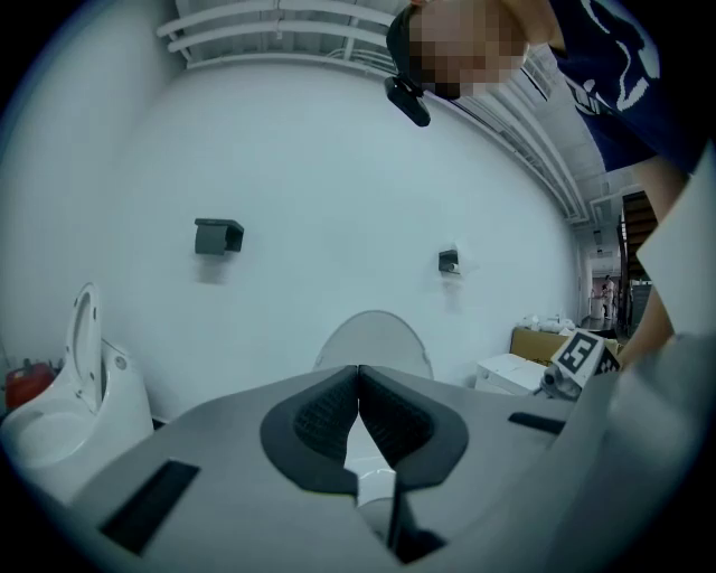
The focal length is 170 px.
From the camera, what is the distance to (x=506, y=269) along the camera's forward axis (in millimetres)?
1135

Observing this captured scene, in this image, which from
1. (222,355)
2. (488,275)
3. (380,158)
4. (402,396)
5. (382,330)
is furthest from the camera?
(488,275)

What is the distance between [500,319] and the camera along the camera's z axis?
3.588 ft

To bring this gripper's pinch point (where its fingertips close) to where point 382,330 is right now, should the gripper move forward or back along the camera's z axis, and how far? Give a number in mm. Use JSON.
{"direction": "forward", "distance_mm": 365}

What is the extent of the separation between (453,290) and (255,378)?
1164 millimetres

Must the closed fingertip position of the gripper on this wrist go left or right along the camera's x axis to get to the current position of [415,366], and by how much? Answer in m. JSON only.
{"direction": "right", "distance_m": 0.164}

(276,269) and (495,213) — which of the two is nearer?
(276,269)

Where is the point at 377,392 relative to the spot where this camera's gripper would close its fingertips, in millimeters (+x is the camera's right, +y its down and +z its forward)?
(3, 7, -25)

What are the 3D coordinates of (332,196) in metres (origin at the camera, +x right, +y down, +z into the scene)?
(-0.128, -0.439, 0.783)

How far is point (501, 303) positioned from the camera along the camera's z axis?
110.1cm

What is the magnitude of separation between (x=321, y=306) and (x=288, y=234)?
0.362 meters

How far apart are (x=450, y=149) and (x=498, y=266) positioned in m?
1.012

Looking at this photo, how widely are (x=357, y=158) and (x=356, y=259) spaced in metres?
0.595

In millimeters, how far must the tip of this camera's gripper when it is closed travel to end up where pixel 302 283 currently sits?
670

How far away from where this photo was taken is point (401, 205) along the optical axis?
87.9 centimetres

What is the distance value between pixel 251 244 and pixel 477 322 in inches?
55.80

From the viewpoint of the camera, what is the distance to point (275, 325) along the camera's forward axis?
0.685 metres

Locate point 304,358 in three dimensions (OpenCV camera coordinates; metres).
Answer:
(-0.241, 0.337, 0.704)

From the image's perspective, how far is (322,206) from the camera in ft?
2.522

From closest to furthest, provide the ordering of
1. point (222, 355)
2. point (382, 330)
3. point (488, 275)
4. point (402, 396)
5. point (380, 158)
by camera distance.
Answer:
point (402, 396) < point (382, 330) < point (222, 355) < point (380, 158) < point (488, 275)

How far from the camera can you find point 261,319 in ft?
2.201

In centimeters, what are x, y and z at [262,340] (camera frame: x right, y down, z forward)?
(-42.3, 25.0, 66.4)

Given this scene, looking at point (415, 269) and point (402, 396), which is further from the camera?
point (415, 269)

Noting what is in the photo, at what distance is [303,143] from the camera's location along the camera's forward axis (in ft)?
2.475

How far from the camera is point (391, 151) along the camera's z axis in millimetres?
885

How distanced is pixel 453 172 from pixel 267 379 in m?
1.723

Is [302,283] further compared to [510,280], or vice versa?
[510,280]
